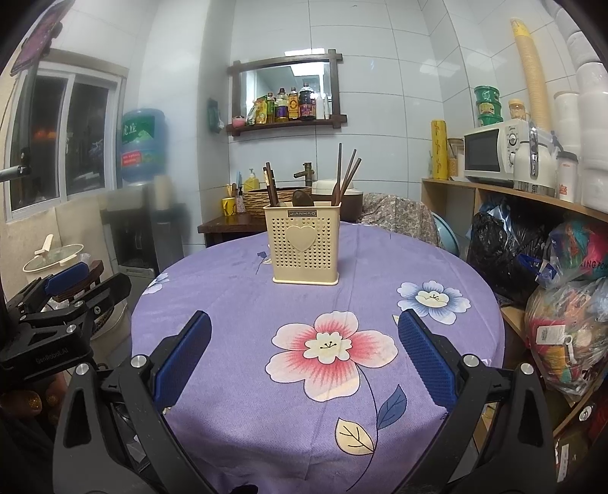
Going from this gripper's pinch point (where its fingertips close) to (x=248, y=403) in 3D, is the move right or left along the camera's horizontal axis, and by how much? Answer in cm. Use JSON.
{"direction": "left", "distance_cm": 5.9}

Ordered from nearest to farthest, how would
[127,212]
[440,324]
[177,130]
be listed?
1. [440,324]
2. [127,212]
3. [177,130]

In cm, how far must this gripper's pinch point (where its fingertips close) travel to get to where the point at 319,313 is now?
24.2

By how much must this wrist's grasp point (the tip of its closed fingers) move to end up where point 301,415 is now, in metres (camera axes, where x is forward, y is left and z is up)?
(0.054, 0.004, -0.128)

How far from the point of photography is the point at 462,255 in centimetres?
109.5

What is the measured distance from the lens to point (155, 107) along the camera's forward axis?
98.9cm

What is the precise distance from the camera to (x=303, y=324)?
13.15 inches

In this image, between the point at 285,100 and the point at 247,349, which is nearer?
the point at 247,349

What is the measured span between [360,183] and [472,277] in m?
1.09

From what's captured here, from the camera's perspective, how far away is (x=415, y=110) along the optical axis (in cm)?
121.8

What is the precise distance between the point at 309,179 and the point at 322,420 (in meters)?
1.31

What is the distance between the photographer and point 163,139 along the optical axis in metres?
0.99

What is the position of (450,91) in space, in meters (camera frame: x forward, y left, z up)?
(1.020, -0.923, 0.970)

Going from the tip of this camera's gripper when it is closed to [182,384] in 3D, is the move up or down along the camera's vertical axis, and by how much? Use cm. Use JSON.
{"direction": "down", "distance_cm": 1.9}

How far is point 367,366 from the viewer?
0.24 m

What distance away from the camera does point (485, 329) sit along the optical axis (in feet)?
0.85

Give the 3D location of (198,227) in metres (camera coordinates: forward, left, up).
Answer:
(1.106, 0.539, 0.091)

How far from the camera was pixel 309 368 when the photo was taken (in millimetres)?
248

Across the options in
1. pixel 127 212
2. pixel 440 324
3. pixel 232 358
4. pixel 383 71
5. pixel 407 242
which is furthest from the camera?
pixel 383 71

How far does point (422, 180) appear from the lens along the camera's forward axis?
4.373ft

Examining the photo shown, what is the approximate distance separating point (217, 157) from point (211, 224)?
18.05 inches

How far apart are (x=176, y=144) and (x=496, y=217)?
1.51m

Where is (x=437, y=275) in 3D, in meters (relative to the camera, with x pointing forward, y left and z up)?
(0.445, -0.287, -0.065)

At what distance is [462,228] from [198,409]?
57.04 inches

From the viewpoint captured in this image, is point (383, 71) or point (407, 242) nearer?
point (407, 242)

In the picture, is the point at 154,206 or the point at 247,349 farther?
the point at 154,206

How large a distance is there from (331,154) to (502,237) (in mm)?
1091
